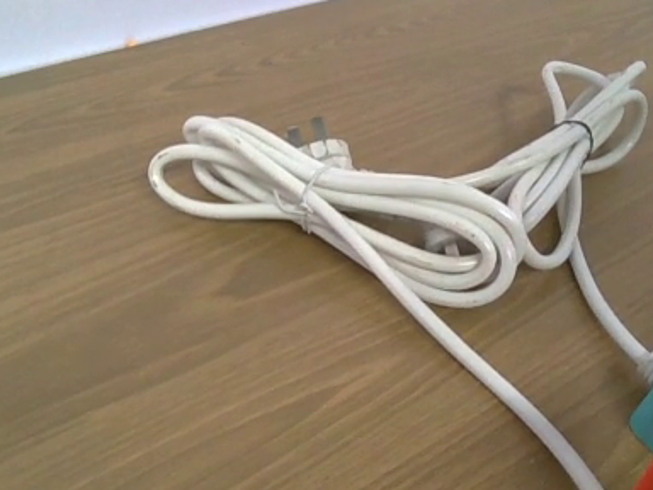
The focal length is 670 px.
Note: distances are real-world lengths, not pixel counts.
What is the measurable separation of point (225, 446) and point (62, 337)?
0.08m

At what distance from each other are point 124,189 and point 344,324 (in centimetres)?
13.8

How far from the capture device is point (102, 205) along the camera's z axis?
1.091 feet

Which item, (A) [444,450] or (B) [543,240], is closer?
(A) [444,450]

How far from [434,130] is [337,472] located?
23.6 cm

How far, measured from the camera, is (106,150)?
36.6cm

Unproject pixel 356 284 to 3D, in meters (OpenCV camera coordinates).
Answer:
(0.014, 0.019, 0.304)

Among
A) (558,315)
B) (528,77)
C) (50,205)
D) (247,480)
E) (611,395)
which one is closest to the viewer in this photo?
(247,480)

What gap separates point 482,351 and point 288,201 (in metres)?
0.11

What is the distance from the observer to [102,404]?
0.25 m

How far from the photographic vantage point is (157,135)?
1.244ft

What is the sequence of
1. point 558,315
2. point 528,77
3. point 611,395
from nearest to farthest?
point 611,395 < point 558,315 < point 528,77

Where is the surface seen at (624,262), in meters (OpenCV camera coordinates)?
(0.150, 0.009, 0.329)

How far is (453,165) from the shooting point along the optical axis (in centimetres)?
37.9

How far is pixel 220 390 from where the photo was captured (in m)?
0.26

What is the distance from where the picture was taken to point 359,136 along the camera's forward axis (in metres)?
0.39

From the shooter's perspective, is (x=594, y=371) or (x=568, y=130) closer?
(x=594, y=371)

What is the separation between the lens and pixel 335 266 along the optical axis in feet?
1.02

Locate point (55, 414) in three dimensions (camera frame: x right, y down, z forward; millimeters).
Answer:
(-100, 62, 244)

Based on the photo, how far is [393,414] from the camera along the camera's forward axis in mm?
254

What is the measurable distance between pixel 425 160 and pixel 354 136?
44mm

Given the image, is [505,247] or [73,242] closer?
[505,247]

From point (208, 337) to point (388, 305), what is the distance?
0.08 metres
